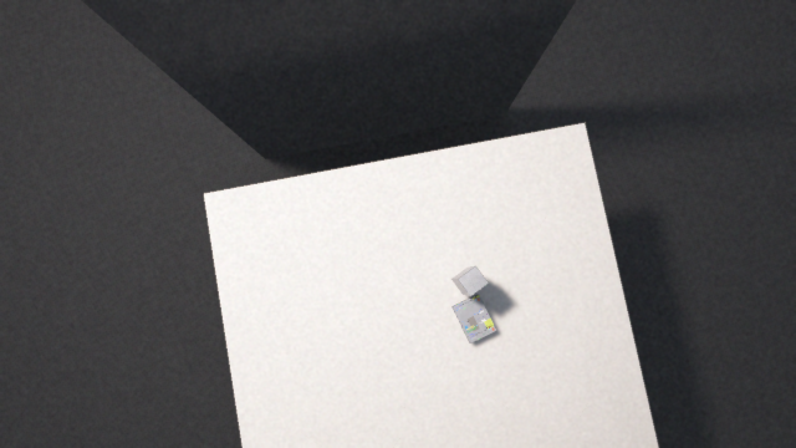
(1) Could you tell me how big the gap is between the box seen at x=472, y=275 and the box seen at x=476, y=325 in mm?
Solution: Approx. 12 mm.
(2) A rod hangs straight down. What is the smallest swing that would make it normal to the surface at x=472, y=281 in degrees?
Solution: Approx. 1 degree.
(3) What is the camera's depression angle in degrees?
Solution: Approx. 84 degrees.
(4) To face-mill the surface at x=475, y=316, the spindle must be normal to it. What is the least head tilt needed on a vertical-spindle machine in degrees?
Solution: Approx. 0 degrees.
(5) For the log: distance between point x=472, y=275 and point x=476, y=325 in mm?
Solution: Approx. 147 mm.
